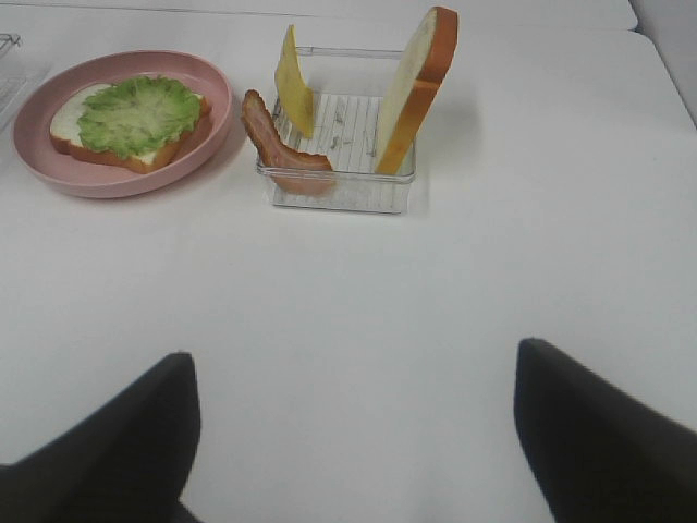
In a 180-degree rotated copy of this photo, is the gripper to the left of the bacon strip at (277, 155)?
Yes.
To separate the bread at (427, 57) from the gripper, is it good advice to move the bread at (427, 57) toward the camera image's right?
Yes.
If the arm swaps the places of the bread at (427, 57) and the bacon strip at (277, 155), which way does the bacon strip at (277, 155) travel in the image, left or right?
Right.
